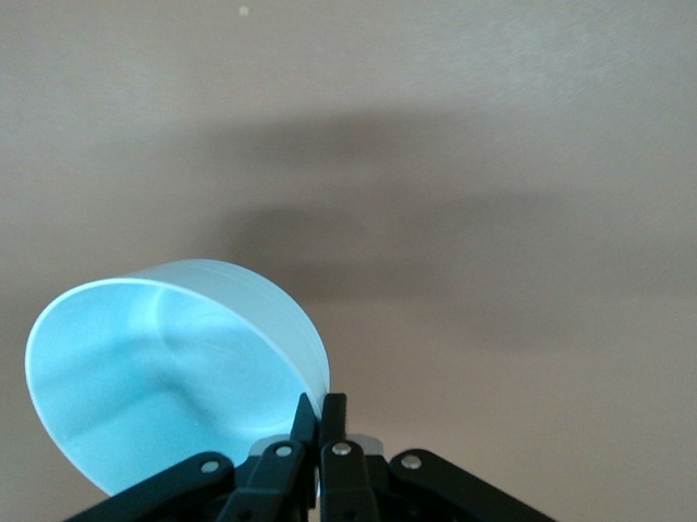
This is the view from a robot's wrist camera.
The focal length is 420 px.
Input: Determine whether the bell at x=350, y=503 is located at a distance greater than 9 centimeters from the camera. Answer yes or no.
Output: Not in view
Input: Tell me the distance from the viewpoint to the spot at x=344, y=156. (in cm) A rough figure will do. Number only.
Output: 29
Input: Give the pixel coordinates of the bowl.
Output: x=164, y=364
